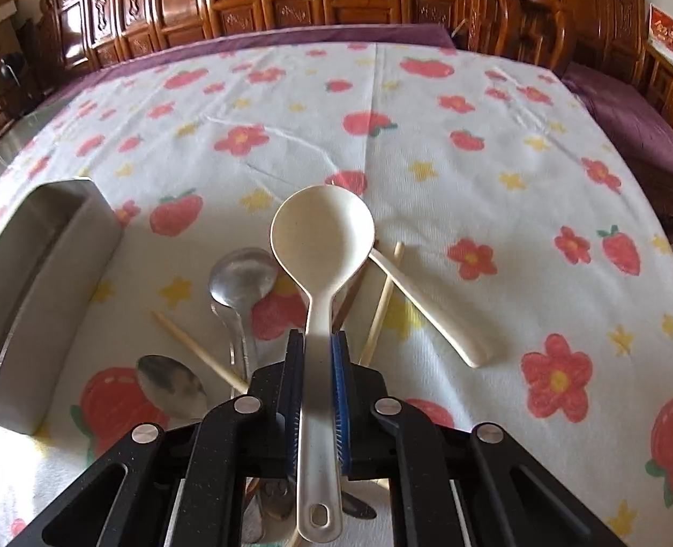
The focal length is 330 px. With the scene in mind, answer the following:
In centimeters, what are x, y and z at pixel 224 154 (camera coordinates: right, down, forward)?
(-10.6, -11.3, 28.6)

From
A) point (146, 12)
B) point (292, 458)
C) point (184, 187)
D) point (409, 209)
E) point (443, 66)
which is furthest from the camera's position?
point (146, 12)

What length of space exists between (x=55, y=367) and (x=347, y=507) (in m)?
0.210

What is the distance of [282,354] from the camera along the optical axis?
0.177 m

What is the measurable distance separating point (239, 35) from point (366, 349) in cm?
119.1

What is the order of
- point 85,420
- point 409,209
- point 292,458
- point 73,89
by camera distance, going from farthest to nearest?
point 73,89 > point 409,209 > point 85,420 > point 292,458

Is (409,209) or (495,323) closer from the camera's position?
(495,323)

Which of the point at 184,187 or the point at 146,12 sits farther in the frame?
the point at 146,12

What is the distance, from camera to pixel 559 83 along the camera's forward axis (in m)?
0.383

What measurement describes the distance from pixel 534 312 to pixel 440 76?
1.122ft

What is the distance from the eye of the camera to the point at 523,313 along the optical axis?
0.594 feet

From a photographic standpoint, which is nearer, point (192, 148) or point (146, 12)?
point (192, 148)

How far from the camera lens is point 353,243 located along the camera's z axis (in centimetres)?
16.7

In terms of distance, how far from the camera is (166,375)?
153 millimetres

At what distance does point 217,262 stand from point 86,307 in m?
0.116

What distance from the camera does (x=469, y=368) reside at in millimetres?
166

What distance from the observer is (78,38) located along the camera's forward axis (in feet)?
3.003

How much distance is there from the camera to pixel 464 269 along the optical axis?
0.202 meters

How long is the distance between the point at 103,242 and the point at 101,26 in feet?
5.128

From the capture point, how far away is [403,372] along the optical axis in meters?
0.168

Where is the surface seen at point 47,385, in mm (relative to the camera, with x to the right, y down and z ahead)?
(-198, 82, 153)

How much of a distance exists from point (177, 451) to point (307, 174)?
233 millimetres

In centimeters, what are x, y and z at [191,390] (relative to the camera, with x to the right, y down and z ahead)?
(-7.7, 6.4, 15.8)
